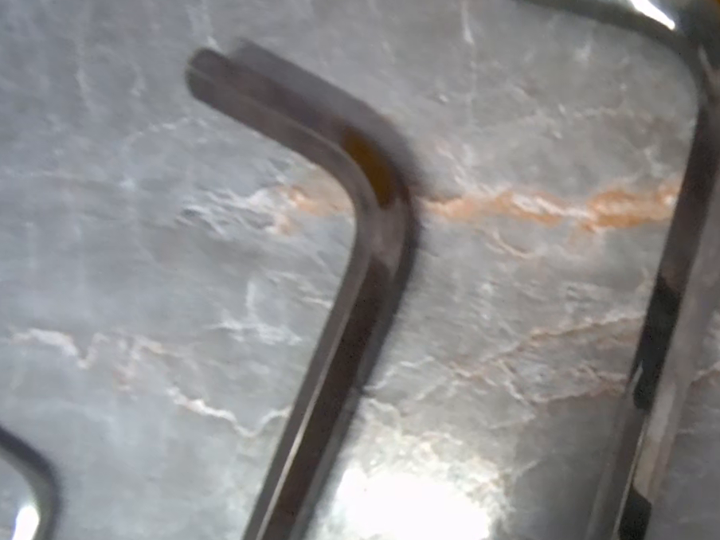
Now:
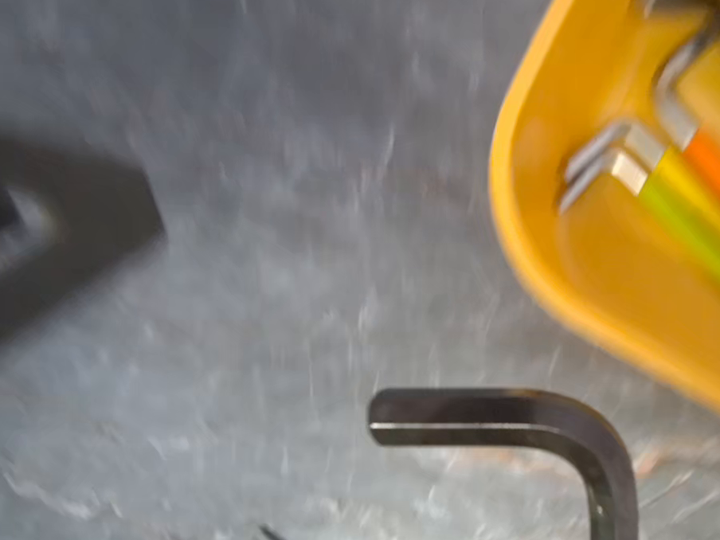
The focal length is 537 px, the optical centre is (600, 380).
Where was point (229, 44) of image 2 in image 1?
out of view
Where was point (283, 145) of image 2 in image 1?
out of view
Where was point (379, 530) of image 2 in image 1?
[166, 386]
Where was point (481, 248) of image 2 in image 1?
out of view
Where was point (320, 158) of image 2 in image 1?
out of view
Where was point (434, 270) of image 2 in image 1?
out of view
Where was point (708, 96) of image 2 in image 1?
out of view
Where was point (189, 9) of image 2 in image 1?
out of view
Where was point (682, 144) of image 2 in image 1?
out of view
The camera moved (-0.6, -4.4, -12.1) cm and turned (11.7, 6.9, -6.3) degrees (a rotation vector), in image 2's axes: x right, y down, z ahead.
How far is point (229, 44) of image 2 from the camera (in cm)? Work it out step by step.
Same point in image 1: out of view, so can't triangulate
Depth: about 21.4 cm
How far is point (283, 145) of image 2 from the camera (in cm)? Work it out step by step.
Same point in image 1: out of view, so can't triangulate
Depth: about 21.3 cm
